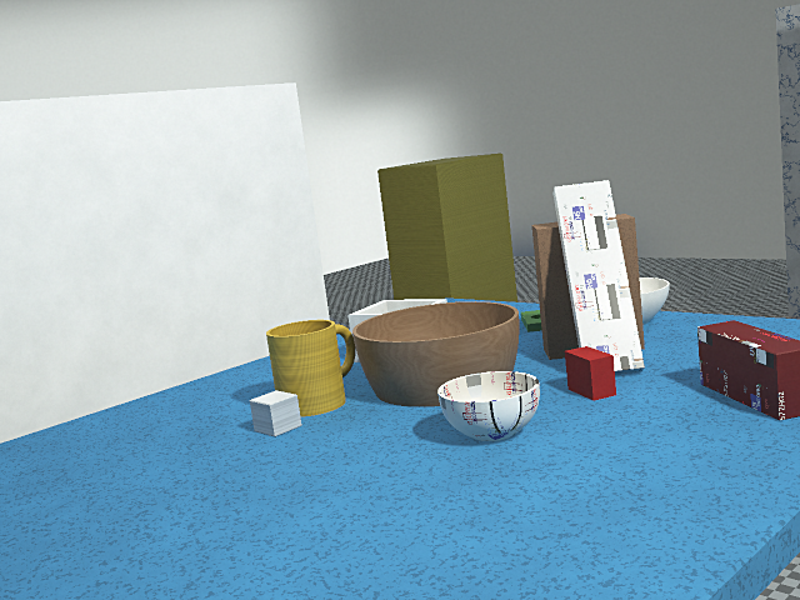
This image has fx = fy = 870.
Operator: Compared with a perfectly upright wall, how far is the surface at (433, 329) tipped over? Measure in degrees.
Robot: 10
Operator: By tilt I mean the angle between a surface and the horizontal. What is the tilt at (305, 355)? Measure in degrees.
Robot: 90
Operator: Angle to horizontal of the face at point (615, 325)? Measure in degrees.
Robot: 60
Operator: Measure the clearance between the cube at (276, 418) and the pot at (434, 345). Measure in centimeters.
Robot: 7.6
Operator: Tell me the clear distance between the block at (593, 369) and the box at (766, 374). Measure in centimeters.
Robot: 7.5
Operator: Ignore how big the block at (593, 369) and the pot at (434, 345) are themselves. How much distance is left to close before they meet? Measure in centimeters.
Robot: 5.0
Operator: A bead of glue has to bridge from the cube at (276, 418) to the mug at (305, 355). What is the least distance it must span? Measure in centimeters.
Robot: 1.4
